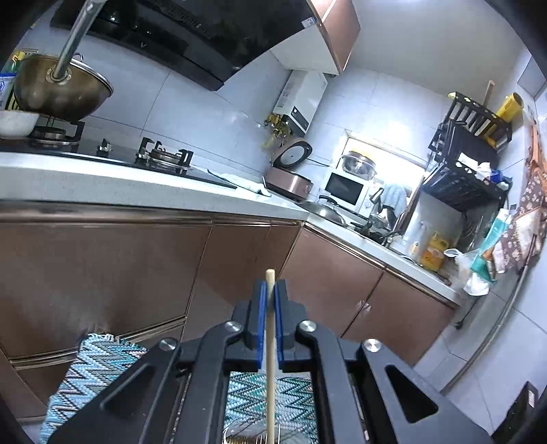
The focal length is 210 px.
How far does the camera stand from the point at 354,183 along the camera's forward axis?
1.370 meters

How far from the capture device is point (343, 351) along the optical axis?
0.231ft

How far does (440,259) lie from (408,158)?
2.523 feet

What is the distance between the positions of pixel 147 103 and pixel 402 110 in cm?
168.1

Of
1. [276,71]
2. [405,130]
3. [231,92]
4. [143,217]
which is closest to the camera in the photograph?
[143,217]

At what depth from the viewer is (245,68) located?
2.999 feet

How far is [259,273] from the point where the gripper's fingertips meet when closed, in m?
0.756

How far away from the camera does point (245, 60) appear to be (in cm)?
68.9

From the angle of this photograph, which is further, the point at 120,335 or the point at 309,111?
the point at 309,111

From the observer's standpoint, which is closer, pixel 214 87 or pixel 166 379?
pixel 166 379

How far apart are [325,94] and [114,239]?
1.822 m

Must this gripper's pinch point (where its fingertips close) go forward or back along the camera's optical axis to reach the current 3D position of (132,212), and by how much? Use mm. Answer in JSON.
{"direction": "forward", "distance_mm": 167}

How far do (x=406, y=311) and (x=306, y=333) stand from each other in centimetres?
97.8

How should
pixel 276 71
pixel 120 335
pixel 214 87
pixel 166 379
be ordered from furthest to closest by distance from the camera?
pixel 276 71 > pixel 214 87 > pixel 120 335 > pixel 166 379

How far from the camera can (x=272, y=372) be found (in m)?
0.105

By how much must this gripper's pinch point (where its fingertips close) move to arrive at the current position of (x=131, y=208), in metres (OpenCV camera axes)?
(-0.231, -0.071, 0.161)

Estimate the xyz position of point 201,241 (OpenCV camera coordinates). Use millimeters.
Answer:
(-166, 28, 485)

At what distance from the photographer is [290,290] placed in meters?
1.045

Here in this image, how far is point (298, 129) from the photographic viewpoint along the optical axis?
138.5 centimetres

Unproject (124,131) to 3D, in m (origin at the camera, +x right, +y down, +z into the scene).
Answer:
(-0.584, -0.394, 0.619)

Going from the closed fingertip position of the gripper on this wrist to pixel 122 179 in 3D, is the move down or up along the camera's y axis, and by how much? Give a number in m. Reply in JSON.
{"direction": "up", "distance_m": 0.111}

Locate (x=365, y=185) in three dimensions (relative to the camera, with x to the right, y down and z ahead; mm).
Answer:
(650, -310, 1323)

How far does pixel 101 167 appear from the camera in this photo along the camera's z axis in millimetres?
247

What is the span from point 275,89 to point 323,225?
3.146 ft

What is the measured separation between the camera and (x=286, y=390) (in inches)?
15.01

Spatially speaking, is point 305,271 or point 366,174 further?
point 366,174

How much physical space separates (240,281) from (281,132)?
1092 mm
